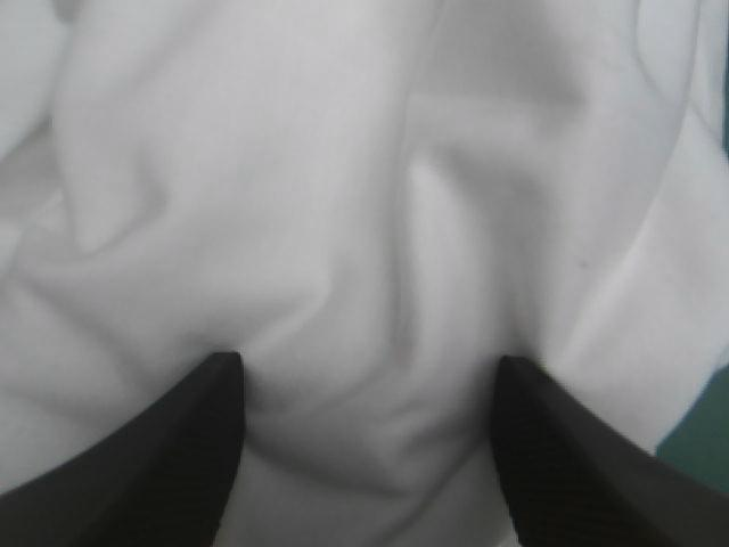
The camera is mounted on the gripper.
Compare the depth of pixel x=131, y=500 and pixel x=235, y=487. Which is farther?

For pixel x=131, y=500 versus pixel x=235, y=487, the deeper object is pixel x=235, y=487.

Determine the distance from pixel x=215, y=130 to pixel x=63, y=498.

A straight line from pixel x=215, y=130 to pixel x=63, y=498 would be 8.0 cm long.

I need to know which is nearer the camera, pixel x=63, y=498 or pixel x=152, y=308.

Between pixel x=63, y=498 and pixel x=152, y=308, the one more in the foreground is pixel x=63, y=498.

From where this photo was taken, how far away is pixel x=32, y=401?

Pixel x=32, y=401 appears at a camera distance of 12.3 cm.

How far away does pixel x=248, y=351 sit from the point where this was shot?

From the viewpoint of this photo, pixel x=248, y=351 is 12.1 cm away.

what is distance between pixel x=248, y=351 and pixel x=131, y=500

The actual distance between pixel x=248, y=351 and pixel x=131, y=500 is close to 5.4 cm.

